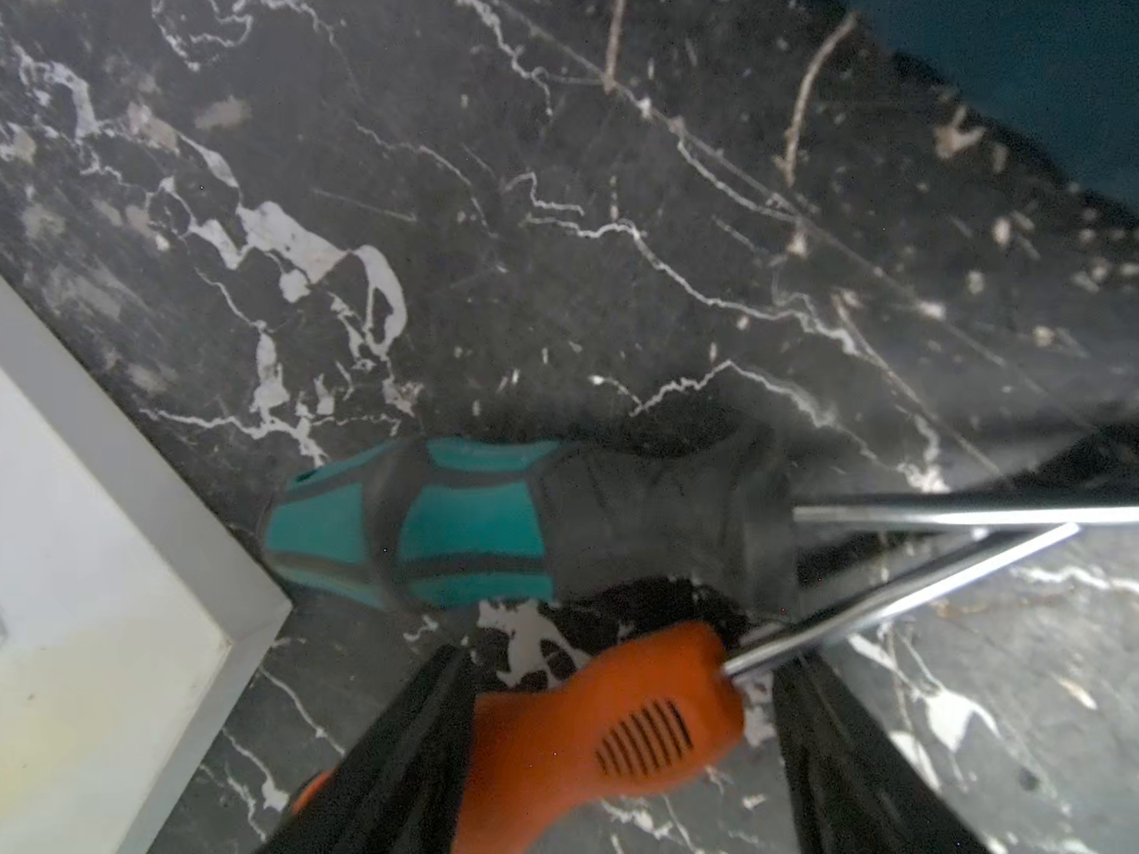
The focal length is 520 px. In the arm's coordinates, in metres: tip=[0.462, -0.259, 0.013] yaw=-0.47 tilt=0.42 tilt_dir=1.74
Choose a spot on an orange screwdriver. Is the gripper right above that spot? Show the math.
Orange screwdriver: at (607, 731)
Where the gripper would land: (627, 675)
Gap right in the image ≈ 0.001 m
Gap up in the image ≈ 0.003 m
Image right, in the arm's axes = (cos(yaw), sin(yaw)) = (cos(-0.47), sin(-0.47)) = (0.892, -0.453)
Image up, in the arm's axes = (-sin(yaw), cos(yaw)) = (0.453, 0.892)
Move = gap right * image right + gap up * image up = 0.001 * (0.892, -0.453) + 0.003 * (0.453, 0.892) = (0.002, 0.002) m
New position = tip + move = (0.462, -0.259) + (0.002, 0.002) = (0.464, -0.257) m
Distance to move = sqrt(0.002^2 + 0.002^2) = 0.003 m
Lined up (within 0.02 m)? 0.003 < 0.02, so yes
